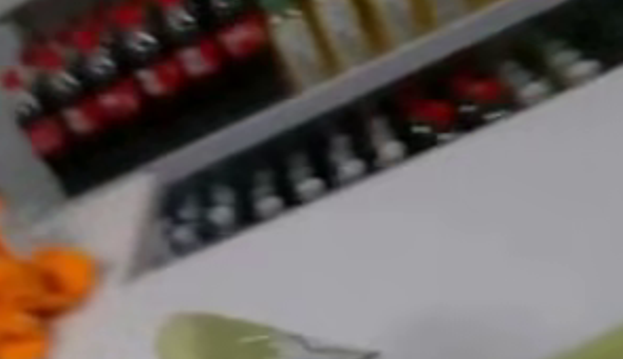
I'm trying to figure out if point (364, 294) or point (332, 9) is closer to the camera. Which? Point (364, 294).
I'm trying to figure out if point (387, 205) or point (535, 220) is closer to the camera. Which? Point (535, 220).
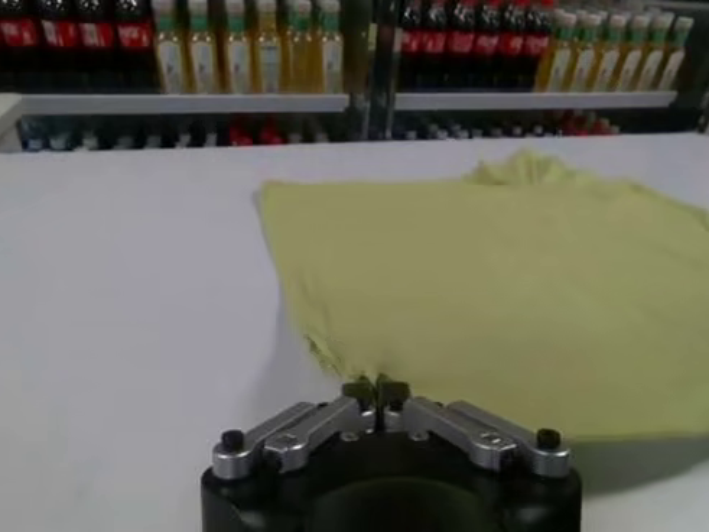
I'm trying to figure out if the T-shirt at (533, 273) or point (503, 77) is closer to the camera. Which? The T-shirt at (533, 273).
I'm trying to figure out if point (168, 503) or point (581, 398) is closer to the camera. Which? Point (168, 503).
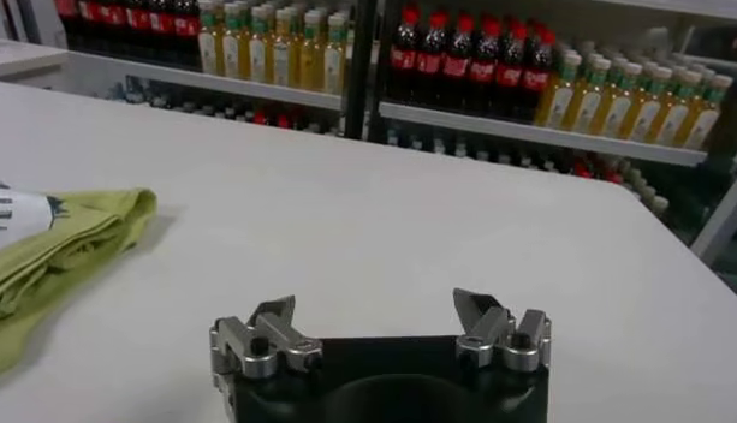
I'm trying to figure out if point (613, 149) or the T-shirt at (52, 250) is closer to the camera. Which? The T-shirt at (52, 250).
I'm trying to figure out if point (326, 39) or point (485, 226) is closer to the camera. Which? Point (485, 226).
